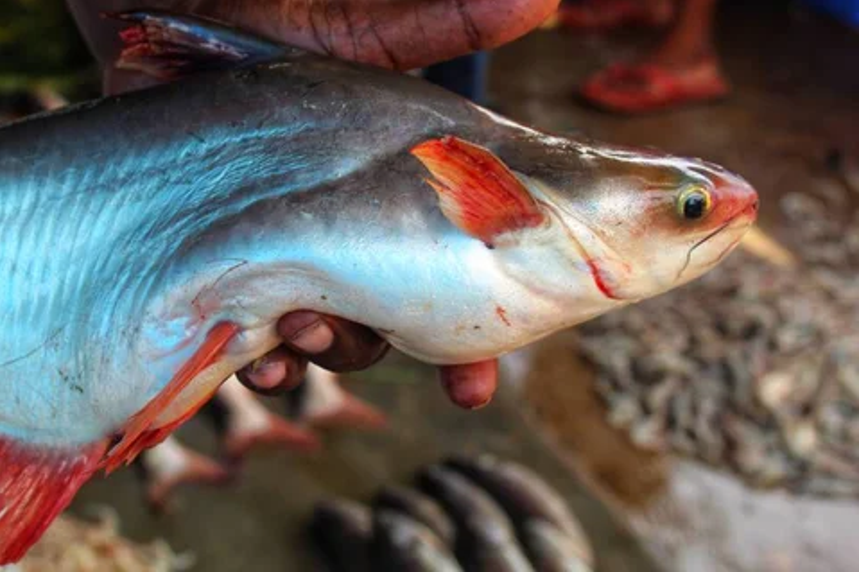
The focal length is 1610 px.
distance from camera to the red sandal near [653, 88]:
2.31 meters
the point at [273, 345] or the point at [743, 33] farther away:
the point at [743, 33]
range to the point at [718, 449]:
1.53 meters
depth to the point at [806, 147]:
2.20 meters
the point at [806, 147]–the red sandal near [653, 88] distance:
0.23 meters
direct distance the point at [743, 33]–the point at [718, 449]:
1.33 meters
